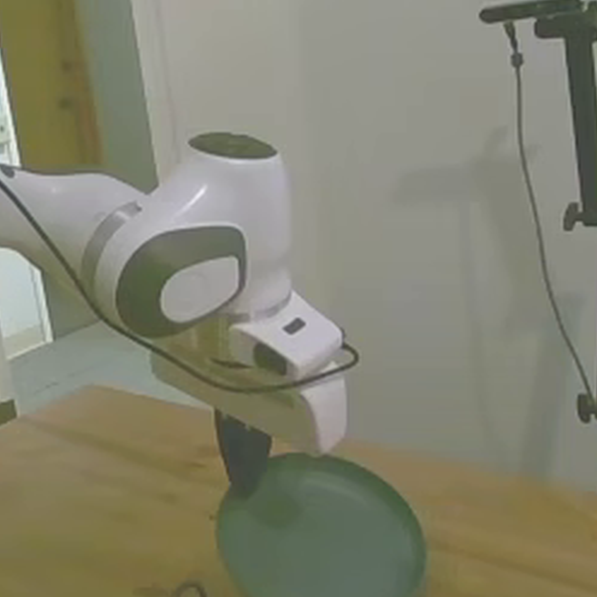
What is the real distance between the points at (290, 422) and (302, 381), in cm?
5.3
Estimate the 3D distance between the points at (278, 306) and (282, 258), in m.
0.040
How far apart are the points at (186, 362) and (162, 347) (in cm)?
3.0
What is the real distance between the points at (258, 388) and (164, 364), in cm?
11.2
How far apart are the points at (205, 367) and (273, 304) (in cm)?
11.2
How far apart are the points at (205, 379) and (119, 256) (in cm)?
21.0
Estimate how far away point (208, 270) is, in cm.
67.6
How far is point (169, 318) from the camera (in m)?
0.673
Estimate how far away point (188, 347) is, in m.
0.840
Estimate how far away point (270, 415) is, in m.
0.796
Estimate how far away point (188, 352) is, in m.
0.843
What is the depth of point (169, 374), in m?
0.871
